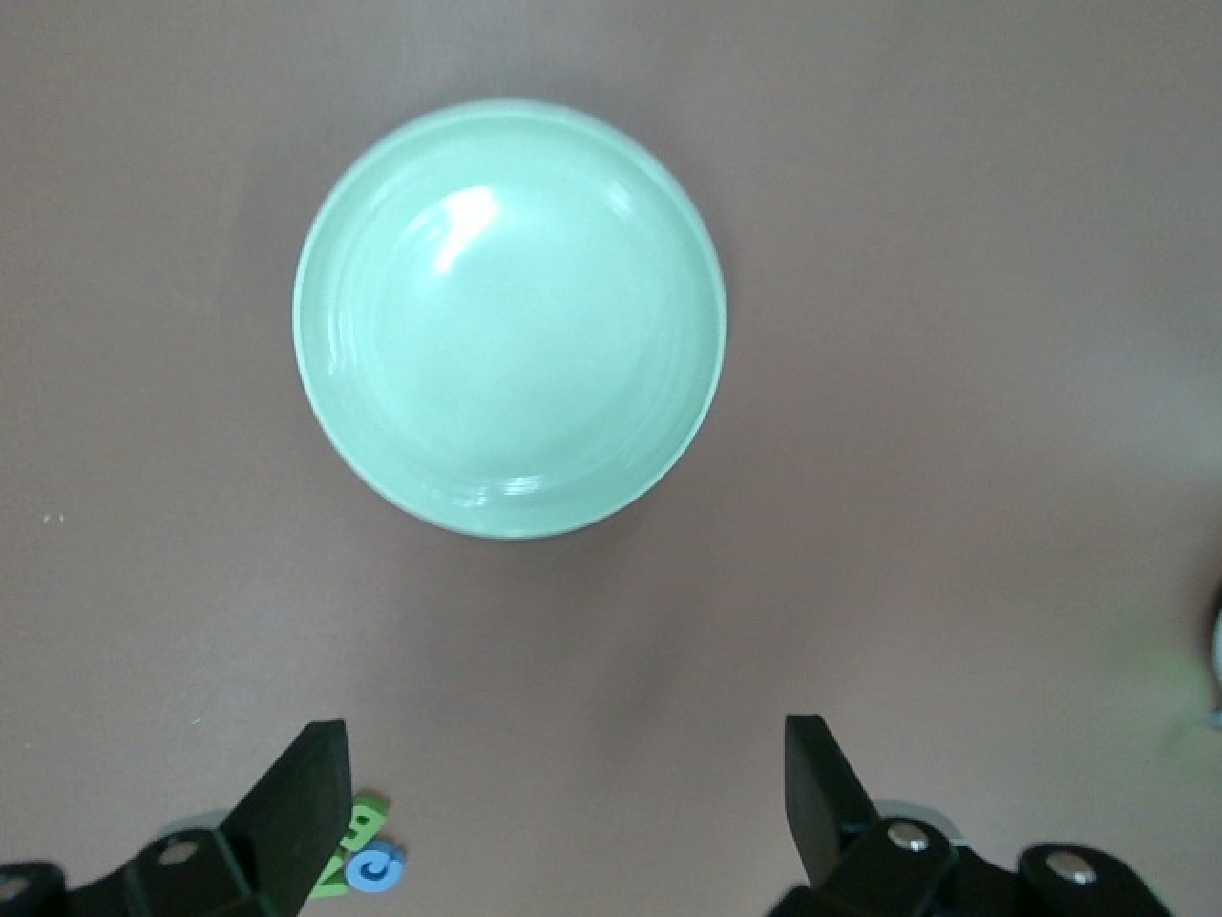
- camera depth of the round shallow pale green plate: 35.7 cm
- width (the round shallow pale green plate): 19.6 cm
